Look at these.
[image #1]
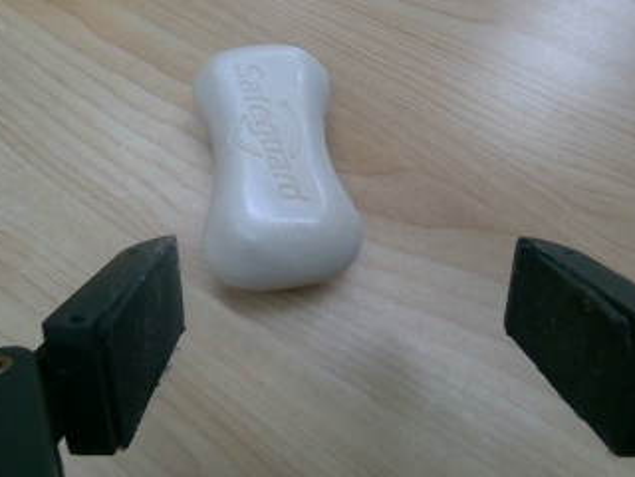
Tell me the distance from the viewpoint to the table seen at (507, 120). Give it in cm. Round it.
approximately 19 centimeters
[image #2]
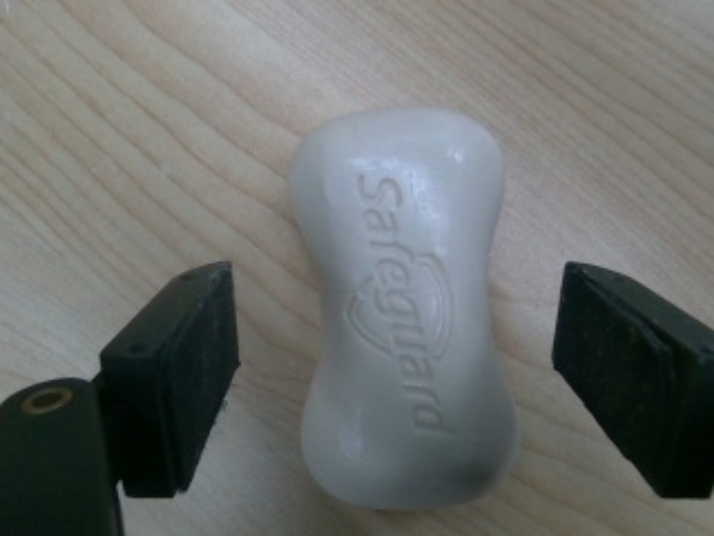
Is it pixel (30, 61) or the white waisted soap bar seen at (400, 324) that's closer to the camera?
the white waisted soap bar seen at (400, 324)
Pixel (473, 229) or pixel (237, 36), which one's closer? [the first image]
pixel (473, 229)
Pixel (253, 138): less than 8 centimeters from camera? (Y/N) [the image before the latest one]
N
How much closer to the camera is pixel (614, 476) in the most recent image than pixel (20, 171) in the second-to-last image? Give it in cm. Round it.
3 centimeters
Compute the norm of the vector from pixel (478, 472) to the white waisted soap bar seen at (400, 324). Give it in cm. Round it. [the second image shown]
approximately 4 centimeters
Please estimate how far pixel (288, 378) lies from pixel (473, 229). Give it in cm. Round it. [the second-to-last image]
approximately 9 centimeters
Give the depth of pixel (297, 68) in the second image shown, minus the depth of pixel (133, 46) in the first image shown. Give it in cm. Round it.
-5 centimeters
